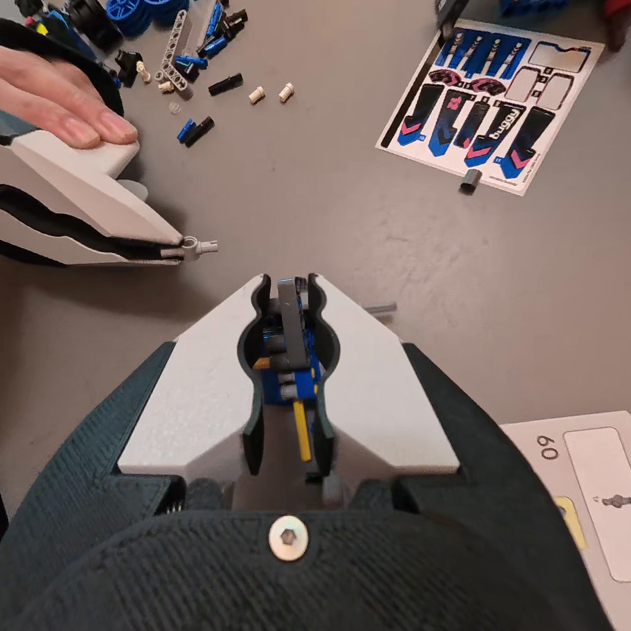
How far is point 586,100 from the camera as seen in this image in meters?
0.169

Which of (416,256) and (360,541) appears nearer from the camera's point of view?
(360,541)

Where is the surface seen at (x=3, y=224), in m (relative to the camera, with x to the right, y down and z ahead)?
(-0.147, -0.043, 0.143)

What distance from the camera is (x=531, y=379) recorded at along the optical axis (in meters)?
0.159

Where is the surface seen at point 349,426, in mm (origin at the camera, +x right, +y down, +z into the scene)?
(7, 23, 72)

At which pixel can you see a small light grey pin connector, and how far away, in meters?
[199,246], 0.138 meters

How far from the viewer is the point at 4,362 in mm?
220

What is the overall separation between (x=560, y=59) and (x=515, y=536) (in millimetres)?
220

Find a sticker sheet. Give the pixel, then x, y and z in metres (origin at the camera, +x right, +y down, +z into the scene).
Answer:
[488,104], at (0.089, -0.110, 0.178)

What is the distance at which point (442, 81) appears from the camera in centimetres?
18.5

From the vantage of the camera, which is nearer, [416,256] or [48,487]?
[48,487]

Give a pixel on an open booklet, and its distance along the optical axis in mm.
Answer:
[599,502], 147 mm

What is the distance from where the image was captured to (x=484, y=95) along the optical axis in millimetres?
179

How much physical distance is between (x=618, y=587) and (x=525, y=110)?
211mm

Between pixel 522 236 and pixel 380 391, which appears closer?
pixel 380 391

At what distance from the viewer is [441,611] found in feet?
0.149

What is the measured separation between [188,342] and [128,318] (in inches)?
5.64

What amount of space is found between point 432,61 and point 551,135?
0.075 meters

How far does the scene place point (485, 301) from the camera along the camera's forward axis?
6.56 inches

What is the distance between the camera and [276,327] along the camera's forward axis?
0.510 ft

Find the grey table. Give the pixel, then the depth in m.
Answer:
(450,296), 0.170 m
